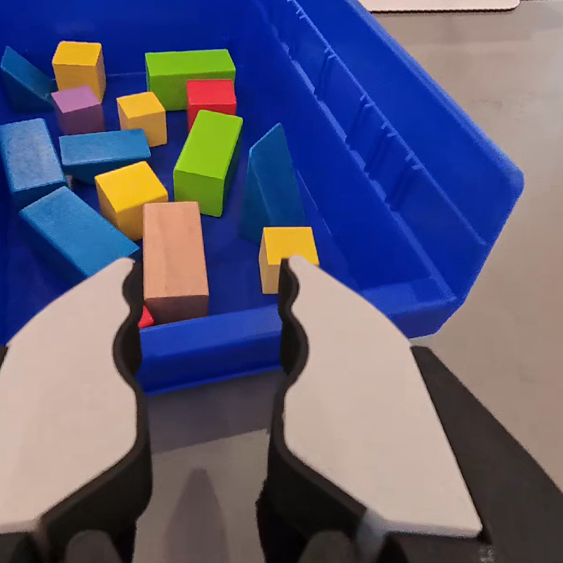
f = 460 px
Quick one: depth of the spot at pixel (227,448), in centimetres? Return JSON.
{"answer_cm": 19.5}

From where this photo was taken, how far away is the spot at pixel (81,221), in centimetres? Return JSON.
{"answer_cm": 21.7}

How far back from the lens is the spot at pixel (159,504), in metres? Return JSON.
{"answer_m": 0.177}

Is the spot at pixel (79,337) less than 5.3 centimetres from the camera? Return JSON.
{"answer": false}

